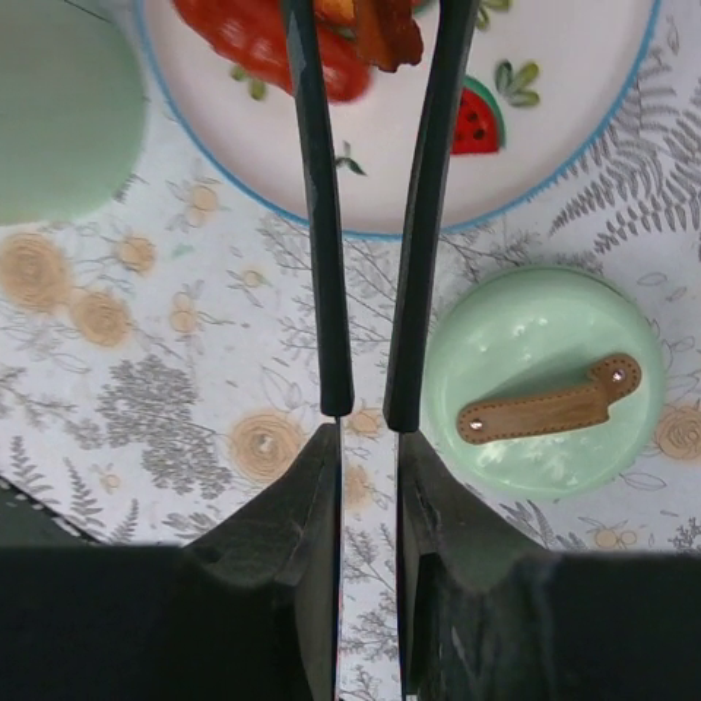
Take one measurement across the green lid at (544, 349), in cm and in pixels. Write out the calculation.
Real size ~ 10.6 cm
Edge pixels: (544, 267), (544, 497)
Size in pixels = 497 - 267 = 230 px
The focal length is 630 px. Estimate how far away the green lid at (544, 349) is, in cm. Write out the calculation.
Distance = focal length * real size / size in pixels = 630 * 10.6 / 230 = 29.0 cm
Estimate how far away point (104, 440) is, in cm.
33.6
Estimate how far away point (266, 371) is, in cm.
31.5
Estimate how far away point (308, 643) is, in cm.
6.3
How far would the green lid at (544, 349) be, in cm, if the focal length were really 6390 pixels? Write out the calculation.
Distance = focal length * real size / size in pixels = 6390 * 10.6 / 230 = 294.5 cm
